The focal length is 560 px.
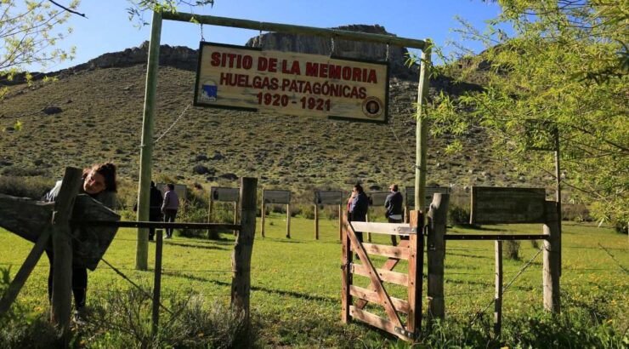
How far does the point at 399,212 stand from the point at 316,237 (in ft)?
13.5

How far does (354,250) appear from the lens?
6.10m

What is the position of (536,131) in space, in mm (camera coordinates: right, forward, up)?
(2122, 5312, 410)

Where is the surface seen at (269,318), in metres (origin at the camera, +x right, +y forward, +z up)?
(-0.51, 6.29, -1.63)

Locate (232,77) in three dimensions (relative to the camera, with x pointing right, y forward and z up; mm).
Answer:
(-1237, 8391, 1455)

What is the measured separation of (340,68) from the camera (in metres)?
8.72

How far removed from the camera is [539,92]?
6176 mm

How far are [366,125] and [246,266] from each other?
50.7 meters

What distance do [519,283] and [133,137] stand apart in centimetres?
4315

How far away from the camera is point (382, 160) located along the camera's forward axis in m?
48.8

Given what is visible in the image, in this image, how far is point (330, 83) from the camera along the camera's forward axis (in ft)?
28.6

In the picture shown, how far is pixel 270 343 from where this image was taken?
17.9 ft

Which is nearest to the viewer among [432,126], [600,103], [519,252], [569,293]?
[600,103]

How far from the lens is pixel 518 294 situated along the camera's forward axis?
858cm

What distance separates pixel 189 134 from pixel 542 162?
148 ft

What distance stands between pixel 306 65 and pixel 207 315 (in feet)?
15.4

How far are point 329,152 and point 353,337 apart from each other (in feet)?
143

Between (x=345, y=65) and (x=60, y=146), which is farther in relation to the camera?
(x=60, y=146)

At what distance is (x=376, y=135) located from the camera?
53938 mm

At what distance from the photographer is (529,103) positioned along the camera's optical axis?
557 cm

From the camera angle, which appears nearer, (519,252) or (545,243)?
(545,243)

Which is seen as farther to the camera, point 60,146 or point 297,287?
point 60,146

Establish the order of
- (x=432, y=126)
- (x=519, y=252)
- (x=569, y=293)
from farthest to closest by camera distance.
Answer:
(x=519, y=252) > (x=569, y=293) > (x=432, y=126)
